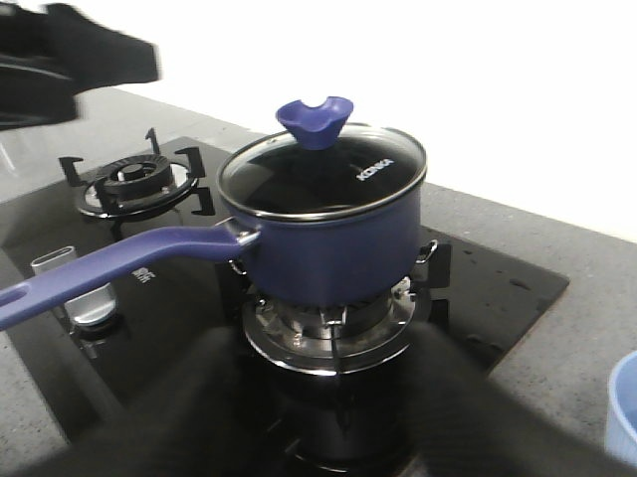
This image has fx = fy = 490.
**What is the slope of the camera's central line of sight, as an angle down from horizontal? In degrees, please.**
33

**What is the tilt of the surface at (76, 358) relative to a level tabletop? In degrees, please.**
0

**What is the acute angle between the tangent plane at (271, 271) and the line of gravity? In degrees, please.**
5

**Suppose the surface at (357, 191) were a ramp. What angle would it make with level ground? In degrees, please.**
4

